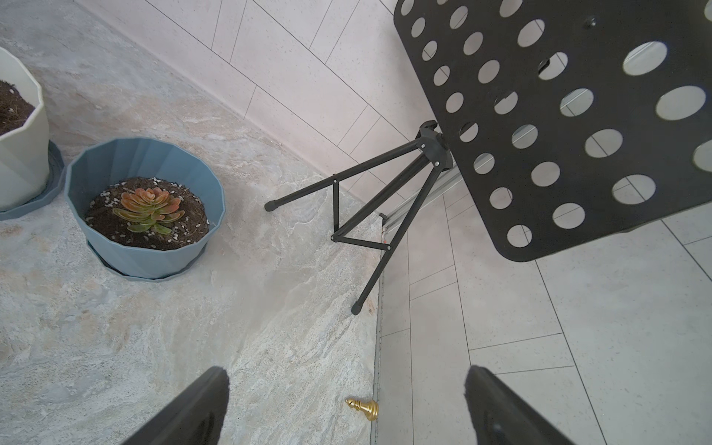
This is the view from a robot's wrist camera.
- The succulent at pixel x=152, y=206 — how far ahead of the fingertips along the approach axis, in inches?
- The remaining forward travel before the fingers are even with the succulent at pixel x=152, y=206 is 8.5 in.
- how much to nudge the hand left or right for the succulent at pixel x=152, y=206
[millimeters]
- The side offset from the fingertips to the succulent at pixel x=152, y=206 works out to 232 mm left.
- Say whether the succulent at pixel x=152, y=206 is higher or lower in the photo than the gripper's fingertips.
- In the photo, the succulent at pixel x=152, y=206 appears higher than the gripper's fingertips.
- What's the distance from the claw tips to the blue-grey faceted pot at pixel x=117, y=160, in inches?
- The gap between the jaw tips and the blue-grey faceted pot at pixel x=117, y=160 is about 14.0 in.
